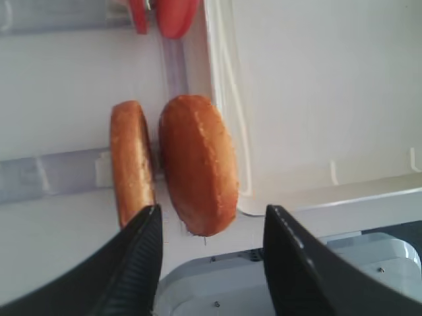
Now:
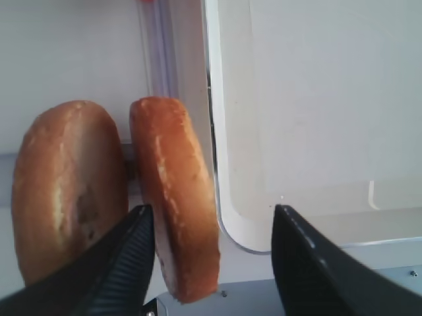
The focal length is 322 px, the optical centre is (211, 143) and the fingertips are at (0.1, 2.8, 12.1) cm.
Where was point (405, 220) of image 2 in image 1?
[358, 189]
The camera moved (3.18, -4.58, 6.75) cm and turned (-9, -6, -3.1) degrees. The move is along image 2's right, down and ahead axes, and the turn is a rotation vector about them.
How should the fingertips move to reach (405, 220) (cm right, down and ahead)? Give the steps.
Match in image 1: (358, 189)
Lens distortion: small
Without the rotation = (358, 189) rotated by (9, 6, 3.1) degrees = (397, 148)
Parallax in y = 148 − 220 = -72 px
Pixels from centre = 148 − 143 = 5 px
Depth = (focal length × move down − pixels from centre × move ahead) / parallax = (322 × (-4.58) − 5 × 6.75) / (-72) = (-1474.76 − 33.75) / (-72) = -1508.51 / (-72) = 21.0 cm
Right of the camera ≈ 12.4 cm
Down from the camera ≈ 4.9 cm
Offset = (right, down, depth) − fingertips = (12.4, 4.9, 21.0) − (0.1, 2.8, 12.1) = (12.3, 2.1, 8.9) cm
Between the fingers? no
